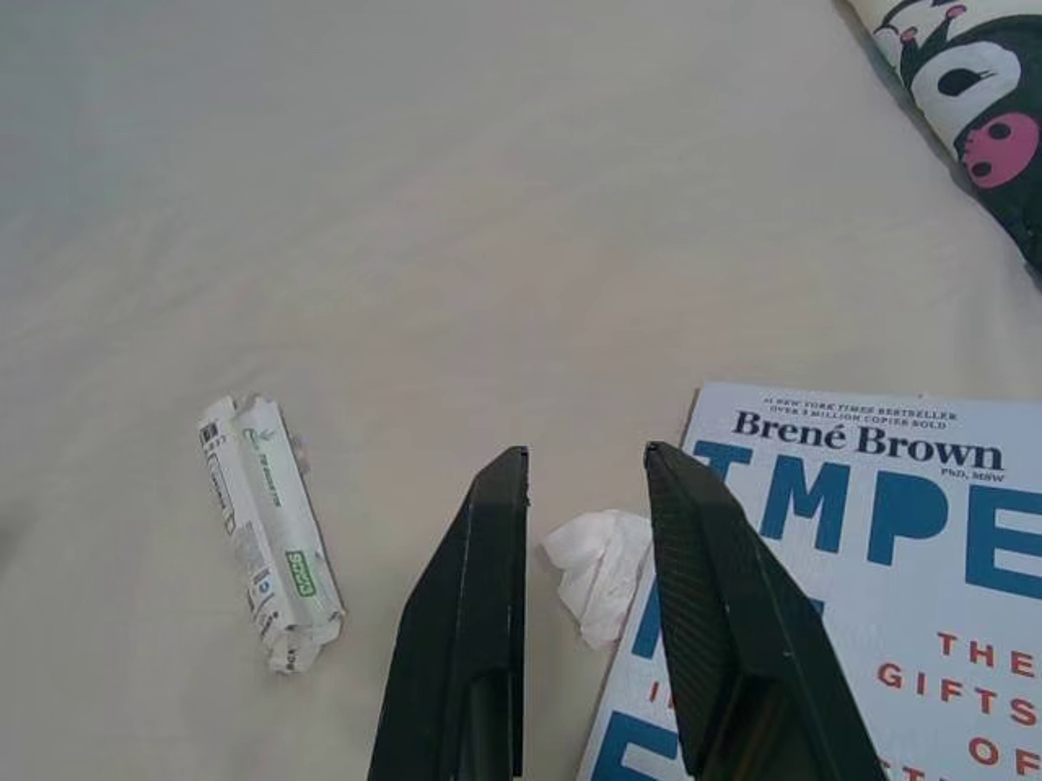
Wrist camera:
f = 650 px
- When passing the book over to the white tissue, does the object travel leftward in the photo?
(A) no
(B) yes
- (B)
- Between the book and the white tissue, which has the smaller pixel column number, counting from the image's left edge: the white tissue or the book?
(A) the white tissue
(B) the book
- (A)
